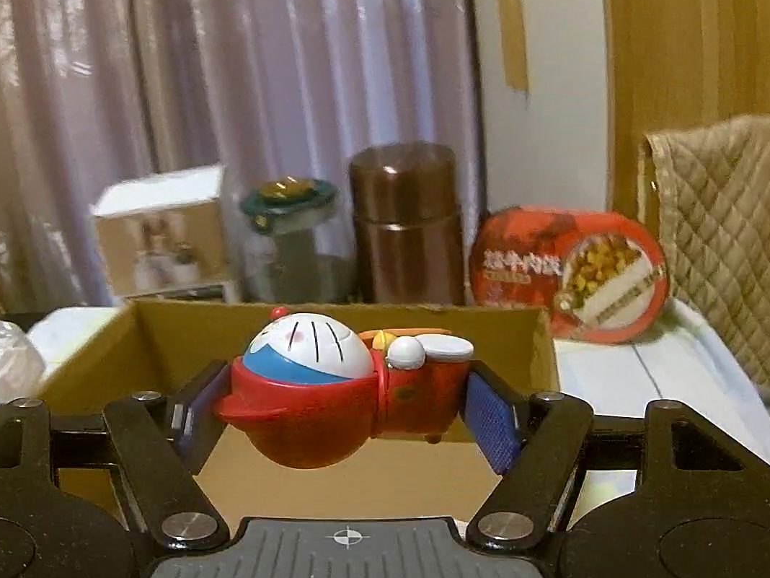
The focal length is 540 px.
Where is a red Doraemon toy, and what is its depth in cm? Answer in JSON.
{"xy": [318, 388], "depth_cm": 11.8}
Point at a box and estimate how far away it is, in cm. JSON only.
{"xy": [161, 225], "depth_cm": 49.8}
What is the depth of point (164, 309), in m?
0.423
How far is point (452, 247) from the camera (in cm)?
52.2
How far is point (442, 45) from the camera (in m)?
1.310
